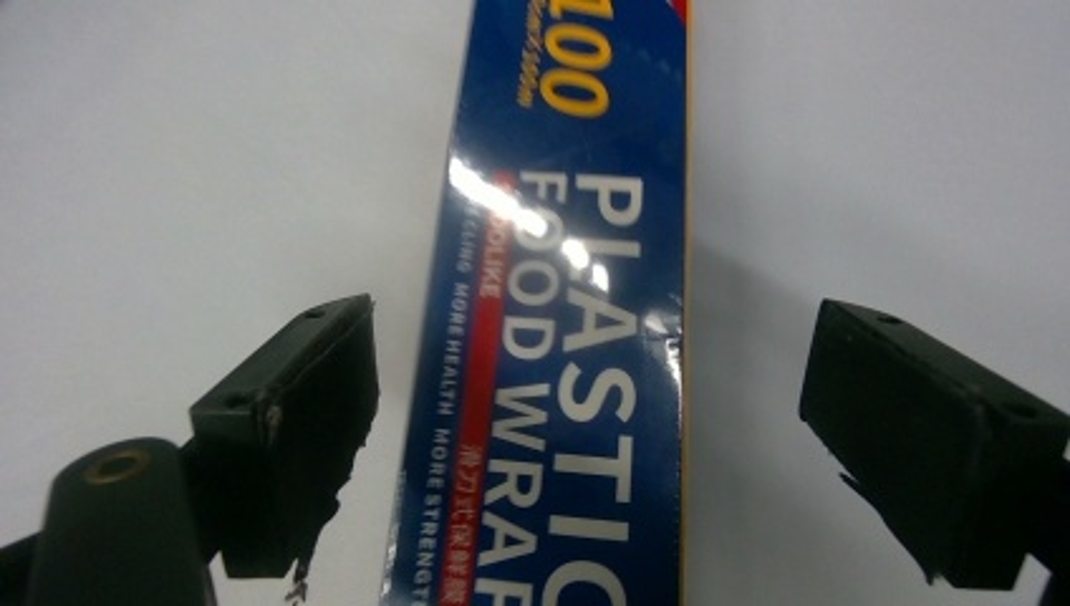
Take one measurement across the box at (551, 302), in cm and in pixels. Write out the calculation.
Physical size ≈ 5.0 cm
Endpoints: (428, 301), (680, 305)
Size in the image = √((680 − 428)² + (305 − 301)²) = 252 px
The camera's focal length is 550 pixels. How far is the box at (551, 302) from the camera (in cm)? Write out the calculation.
Depth = focal length × physical size ÷ size in the image = 550 × 5.0 ÷ 252 = 10.9 cm
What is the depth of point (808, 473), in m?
0.148
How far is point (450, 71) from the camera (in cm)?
19.0
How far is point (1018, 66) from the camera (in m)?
0.179
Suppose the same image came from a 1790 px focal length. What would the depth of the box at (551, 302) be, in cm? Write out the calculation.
Depth = focal length × physical size ÷ size in the image = 1790 × 5.0 ÷ 252 = 35.5 cm
